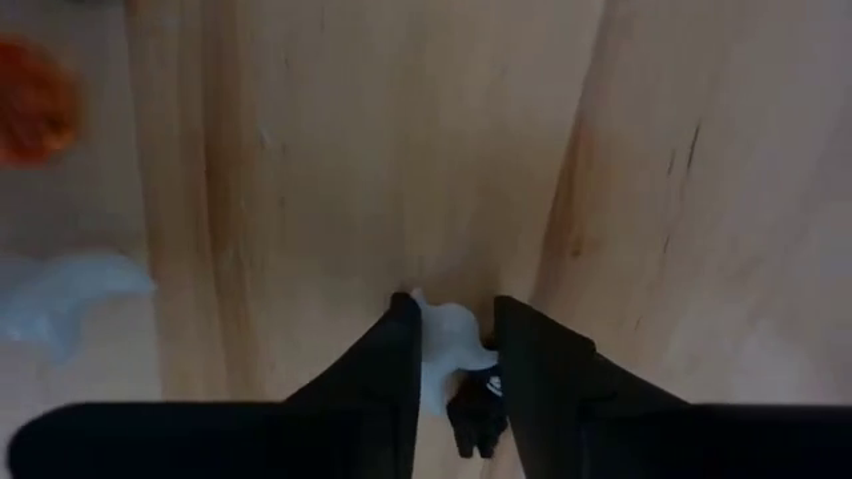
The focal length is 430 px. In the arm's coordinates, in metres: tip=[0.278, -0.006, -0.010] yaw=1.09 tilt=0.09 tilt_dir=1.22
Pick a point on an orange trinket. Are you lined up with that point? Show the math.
Orange trinket: at (33, 99)
Going straight down, the gripper lands at: (469, 318)
Gap right in the image ~ -0.084 m
Gap up in the image ~ 0.054 m
Image right, in the arm's axes = (cos(yaw), sin(yaw)) = (cos(1.09), sin(1.09)) = (0.462, 0.887)
Image up, in the arm's axes = (-sin(yaw), cos(yaw)) = (-0.887, 0.462)
Move = gap right * image right + gap up * image up = -0.084 * (0.462, 0.887) + 0.054 * (-0.887, 0.462) = (-0.087, -0.050) m
New position = tip + move = (0.278, -0.006) + (-0.087, -0.050) = (0.191, -0.056) m
Length of the move = sqrt((-0.087)**2 + (-0.050)**2) = 0.100 m
Lined up (within 0.02 m)? 0.100 >= 0.02, so no
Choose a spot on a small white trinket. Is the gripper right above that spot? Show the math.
Small white trinket: at (446, 337)
Going straight down, the gripper lands at: (469, 318)
Gap right in the image ~ -0.007 m
Gap up in the image ~ -0.002 m
Image right, in the arm's axes = (cos(yaw), sin(yaw)) = (cos(1.09), sin(1.09)) = (0.462, 0.887)
Image up, in the arm's axes = (-sin(yaw), cos(yaw)) = (-0.887, 0.462)
Move = gap right * image right + gap up * image up = -0.007 * (0.462, 0.887) + (-0.002) * (-0.887, 0.462) = (-0.001, -0.007) m
New position = tip + move = (0.278, -0.006) + (-0.001, -0.007) = (0.277, -0.013) m
Length of the move = sqrt((-0.001)**2 + (-0.007)**2) = 0.007 m
Lined up (within 0.02 m)? 0.007 < 0.02, so yes
